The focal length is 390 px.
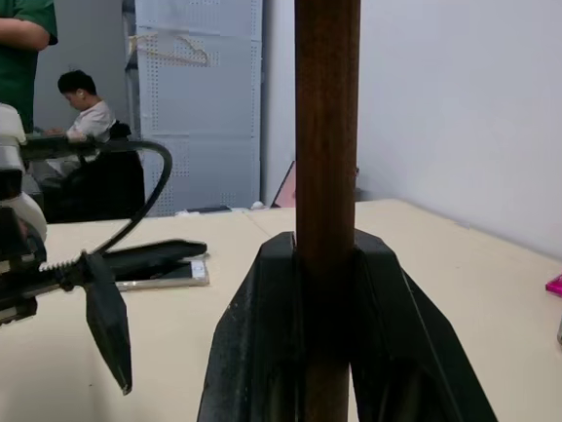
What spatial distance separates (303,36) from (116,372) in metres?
0.156

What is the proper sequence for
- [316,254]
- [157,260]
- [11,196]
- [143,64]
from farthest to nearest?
[143,64] > [157,260] > [11,196] > [316,254]

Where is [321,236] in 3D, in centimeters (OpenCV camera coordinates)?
(0.8, 0.5, 7.6)

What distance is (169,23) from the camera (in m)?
1.219

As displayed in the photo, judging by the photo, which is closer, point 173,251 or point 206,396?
point 206,396

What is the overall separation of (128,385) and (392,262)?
13.5 cm

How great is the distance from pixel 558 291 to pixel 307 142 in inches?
20.51

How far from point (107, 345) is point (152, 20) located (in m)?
1.266

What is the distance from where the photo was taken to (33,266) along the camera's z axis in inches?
7.60

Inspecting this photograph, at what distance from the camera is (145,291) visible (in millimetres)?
428

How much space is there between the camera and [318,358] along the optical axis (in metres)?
0.081

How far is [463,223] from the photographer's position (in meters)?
0.736

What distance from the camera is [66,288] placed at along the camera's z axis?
0.665ft

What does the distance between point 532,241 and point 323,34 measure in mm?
688

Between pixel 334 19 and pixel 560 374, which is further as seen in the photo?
pixel 560 374

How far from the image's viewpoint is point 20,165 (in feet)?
0.523

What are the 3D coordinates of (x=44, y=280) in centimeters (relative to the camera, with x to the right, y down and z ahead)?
(-12.1, 3.5, 19.5)

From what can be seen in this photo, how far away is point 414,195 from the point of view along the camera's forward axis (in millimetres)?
838

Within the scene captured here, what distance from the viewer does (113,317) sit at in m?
0.172

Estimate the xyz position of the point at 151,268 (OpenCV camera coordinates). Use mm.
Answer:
(-154, 68, 458)

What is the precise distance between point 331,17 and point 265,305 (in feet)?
0.172

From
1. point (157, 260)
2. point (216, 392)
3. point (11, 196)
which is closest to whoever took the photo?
point (216, 392)
